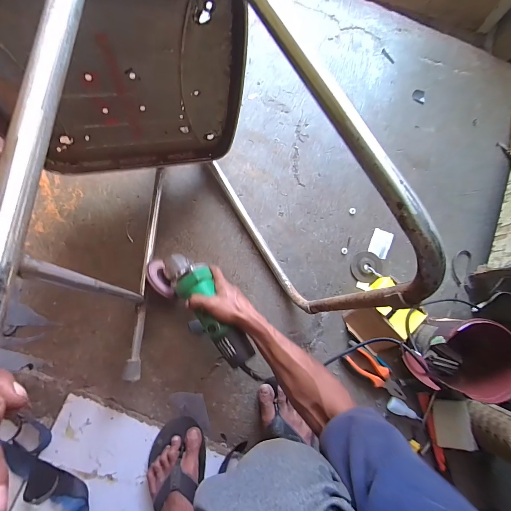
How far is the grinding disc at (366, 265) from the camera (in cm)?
64.7
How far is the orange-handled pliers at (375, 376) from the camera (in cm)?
60.1
